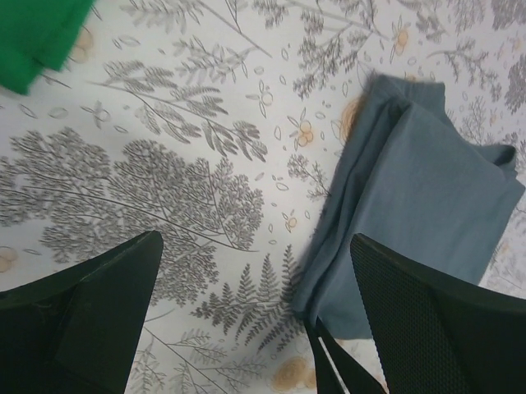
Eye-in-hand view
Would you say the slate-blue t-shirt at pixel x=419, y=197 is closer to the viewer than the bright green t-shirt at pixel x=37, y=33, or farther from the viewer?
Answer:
Farther
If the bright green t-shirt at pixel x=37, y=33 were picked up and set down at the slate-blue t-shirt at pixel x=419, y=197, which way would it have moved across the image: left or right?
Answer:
Right
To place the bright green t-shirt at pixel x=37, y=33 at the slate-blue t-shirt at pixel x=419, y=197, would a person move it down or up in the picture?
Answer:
Down
